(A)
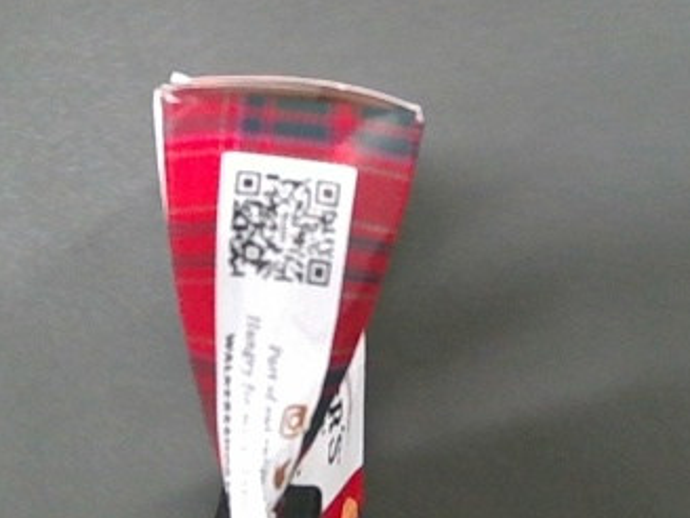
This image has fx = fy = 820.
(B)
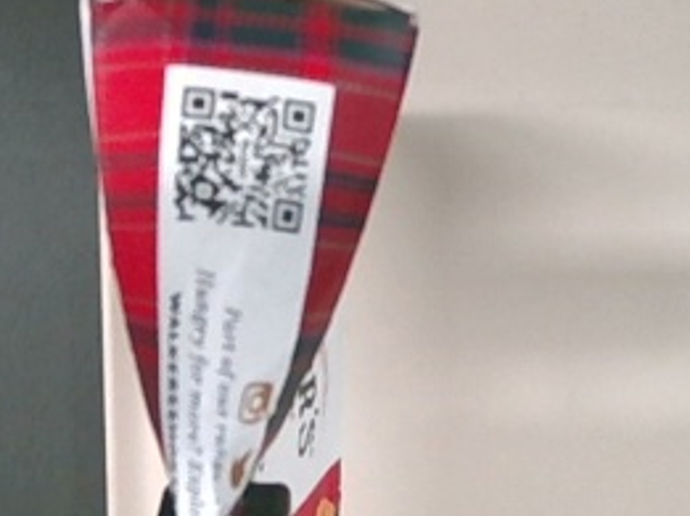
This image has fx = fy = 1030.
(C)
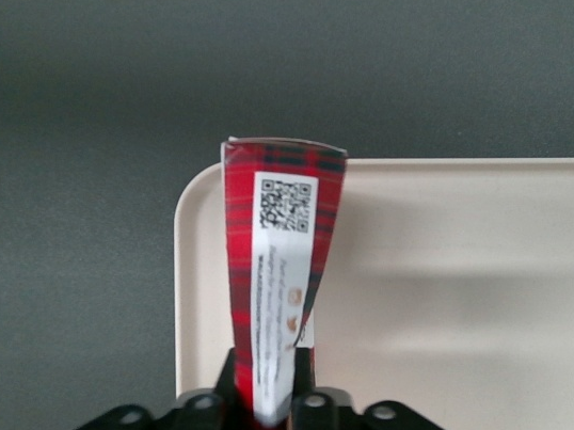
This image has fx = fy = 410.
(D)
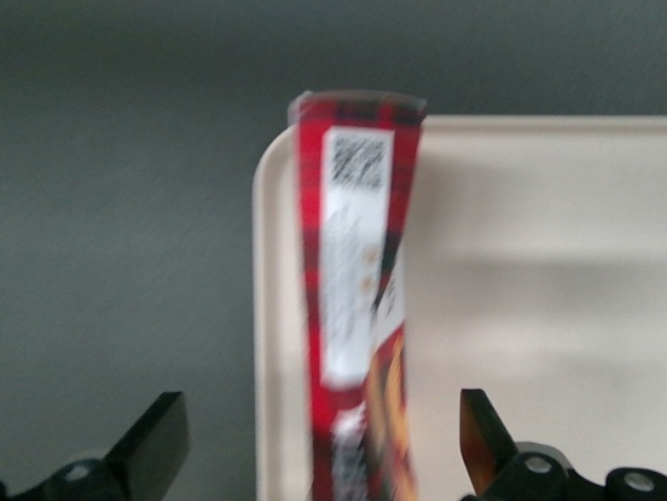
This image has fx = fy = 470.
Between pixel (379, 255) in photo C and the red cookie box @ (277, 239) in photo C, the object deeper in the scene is pixel (379, 255) in photo C.
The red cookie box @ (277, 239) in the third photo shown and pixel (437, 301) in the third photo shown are 14 cm apart.
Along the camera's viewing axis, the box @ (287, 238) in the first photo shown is 12 cm out.
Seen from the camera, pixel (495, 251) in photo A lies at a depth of 24 cm.
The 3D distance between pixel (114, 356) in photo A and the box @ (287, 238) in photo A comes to 14 cm.
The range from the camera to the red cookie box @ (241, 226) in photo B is 12 cm.
